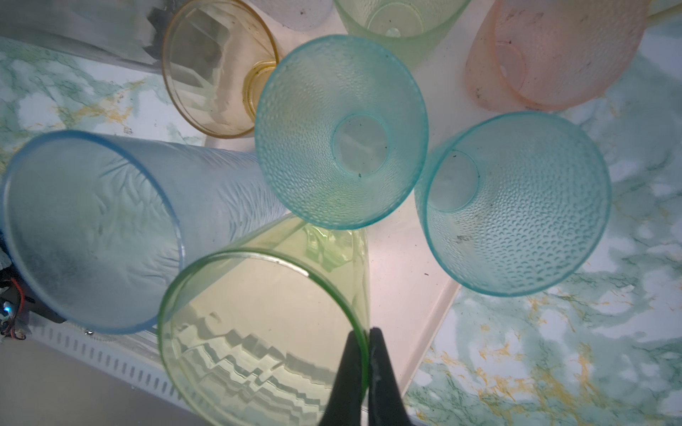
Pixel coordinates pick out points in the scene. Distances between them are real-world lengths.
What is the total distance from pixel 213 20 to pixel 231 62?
1.68 inches

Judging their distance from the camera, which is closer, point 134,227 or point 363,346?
point 363,346

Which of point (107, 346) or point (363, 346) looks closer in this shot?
point (363, 346)

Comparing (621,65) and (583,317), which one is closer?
(621,65)

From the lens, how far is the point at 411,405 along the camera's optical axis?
271 mm

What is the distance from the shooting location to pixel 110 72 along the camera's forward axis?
229 millimetres

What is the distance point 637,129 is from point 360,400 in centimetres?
29.1

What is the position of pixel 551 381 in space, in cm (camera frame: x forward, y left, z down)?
(25.1, -20.0, 17.3)

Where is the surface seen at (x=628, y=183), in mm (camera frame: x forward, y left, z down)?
(209, -235, -19)

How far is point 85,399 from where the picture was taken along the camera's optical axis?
31.0cm

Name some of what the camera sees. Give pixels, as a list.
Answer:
- pink glass [553, 55]
- green glass [265, 332]

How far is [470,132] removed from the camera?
0.102m

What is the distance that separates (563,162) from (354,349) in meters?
0.113

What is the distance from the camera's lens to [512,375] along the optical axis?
0.830 ft

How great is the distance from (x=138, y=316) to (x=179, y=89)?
12.2cm

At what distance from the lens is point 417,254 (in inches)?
9.21

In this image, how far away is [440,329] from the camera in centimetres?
25.0

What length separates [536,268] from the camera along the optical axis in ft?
0.387
